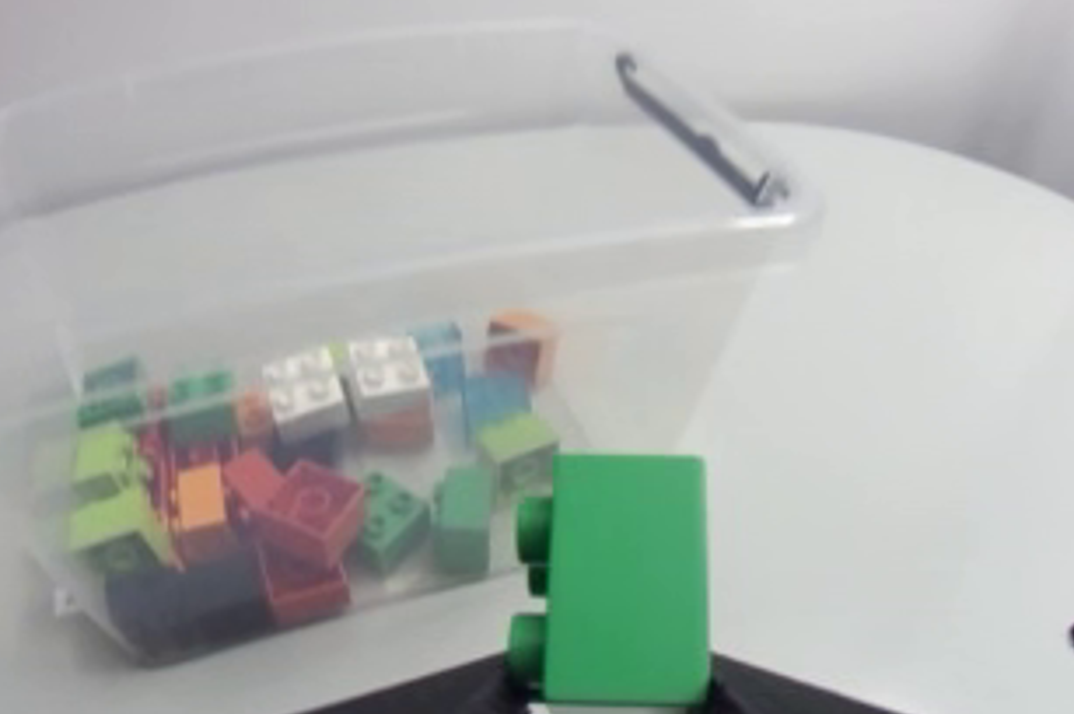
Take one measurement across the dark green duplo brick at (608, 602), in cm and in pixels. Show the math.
Actual size ≈ 3.4 cm
Endpoints: (605, 710), (613, 458)
Apparent size = √((613 − 605)² + (710 − 458)²) = 252 px
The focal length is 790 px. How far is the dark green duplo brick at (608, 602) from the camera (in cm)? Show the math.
Distance = focal length × actual size / apparent size = 790 × 3.4 / 252 = 10.7 cm
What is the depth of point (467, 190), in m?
0.349
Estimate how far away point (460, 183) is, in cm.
34.6
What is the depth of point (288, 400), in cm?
19.9
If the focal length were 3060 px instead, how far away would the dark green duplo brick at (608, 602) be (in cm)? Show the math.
Distance = focal length × actual size / apparent size = 3060 × 3.4 / 252 = 41.3 cm
